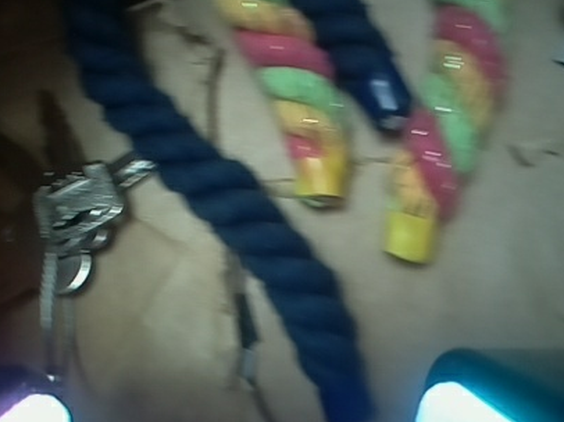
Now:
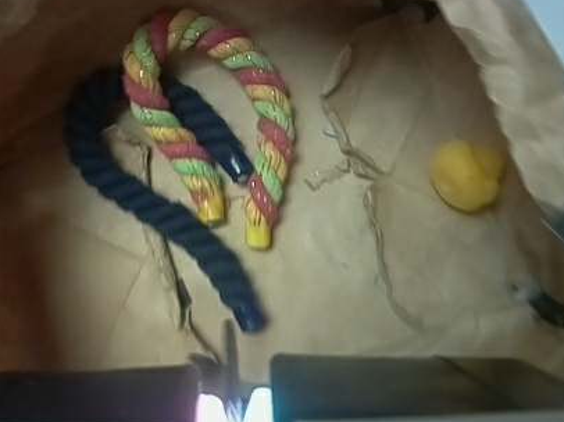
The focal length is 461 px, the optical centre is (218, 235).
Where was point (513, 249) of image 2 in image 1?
out of view
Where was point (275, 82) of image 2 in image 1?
out of view
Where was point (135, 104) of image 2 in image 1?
out of view
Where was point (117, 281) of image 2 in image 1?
[129, 279]
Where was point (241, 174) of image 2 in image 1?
[391, 113]
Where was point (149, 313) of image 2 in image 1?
[176, 346]
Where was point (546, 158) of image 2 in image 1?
out of view
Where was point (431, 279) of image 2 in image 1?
out of view
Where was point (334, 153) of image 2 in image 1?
out of view
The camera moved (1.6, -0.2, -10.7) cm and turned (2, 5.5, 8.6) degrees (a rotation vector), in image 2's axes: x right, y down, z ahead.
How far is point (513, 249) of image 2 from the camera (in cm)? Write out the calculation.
Match in image 1: out of view, so can't triangulate
Depth ≈ 20.4 cm
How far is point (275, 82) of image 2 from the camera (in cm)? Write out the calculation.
Match in image 1: out of view, so can't triangulate
Depth ≈ 21.8 cm
